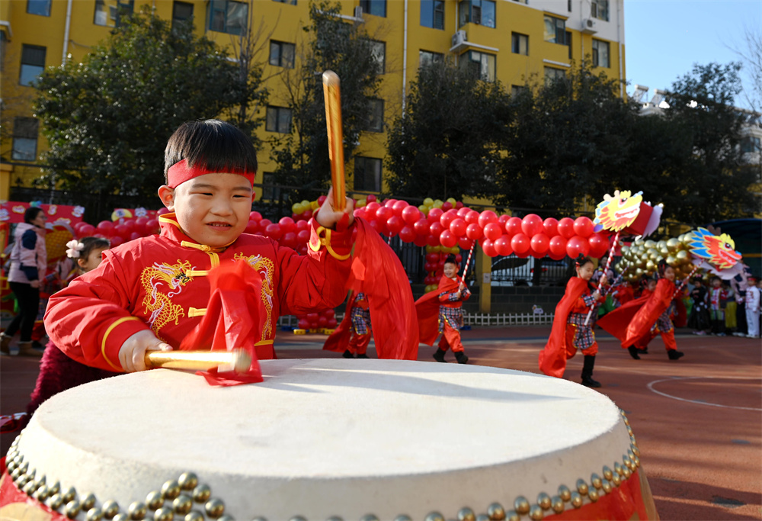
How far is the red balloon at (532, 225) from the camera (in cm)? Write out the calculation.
Edges: (531, 213), (531, 237)
Real size ~ 27.2 cm
Size in pixels = 237 - 213 = 24 px
Focal length ~ 530 px
Depth = focal length * real size / size in pixels = 530 * 27.2 / 24 = 600.7 cm
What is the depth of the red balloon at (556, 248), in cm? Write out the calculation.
Edges: (557, 234), (557, 259)
Real size ~ 27.3 cm
Size in pixels = 259 - 234 = 25 px
Depth = focal length * real size / size in pixels = 530 * 27.3 / 25 = 578.8 cm
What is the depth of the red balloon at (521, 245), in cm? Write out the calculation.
Edges: (521, 232), (521, 257)
Real size ~ 28.0 cm
Size in pixels = 257 - 232 = 25 px
Depth = focal length * real size / size in pixels = 530 * 28.0 / 25 = 593.6 cm
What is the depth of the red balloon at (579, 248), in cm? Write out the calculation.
Edges: (566, 247), (589, 247)
Real size ~ 25.9 cm
Size in pixels = 589 - 566 = 23 px
Depth = focal length * real size / size in pixels = 530 * 25.9 / 23 = 596.8 cm
